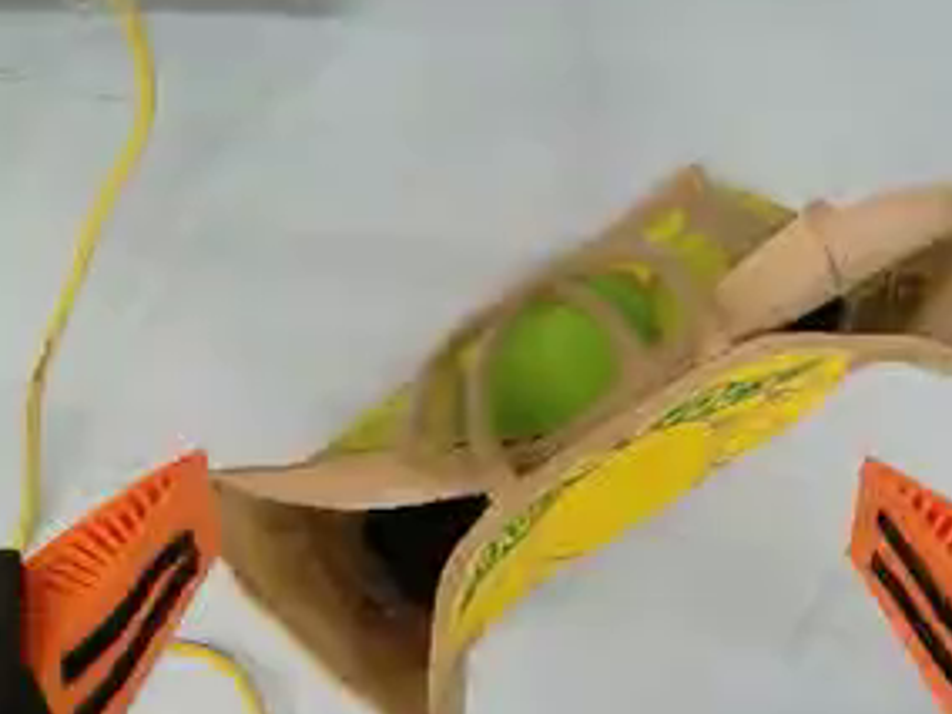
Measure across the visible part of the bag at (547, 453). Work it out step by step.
Physical span: about 40.0 cm
Endpoints: (299, 638), (902, 192)
Apparent span = sqrt((902 - 299)^2 + (638 - 192)^2) = 750 px
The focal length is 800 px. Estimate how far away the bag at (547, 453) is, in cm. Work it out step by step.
Distance = focal length * physical span / apparent span = 800 * 40.0 / 750 = 42.7 cm
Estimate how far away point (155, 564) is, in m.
0.151
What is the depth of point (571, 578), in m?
0.720
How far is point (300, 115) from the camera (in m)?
0.743
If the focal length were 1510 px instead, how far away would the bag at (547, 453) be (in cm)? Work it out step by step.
Distance = focal length * physical span / apparent span = 1510 * 40.0 / 750 = 80.5 cm
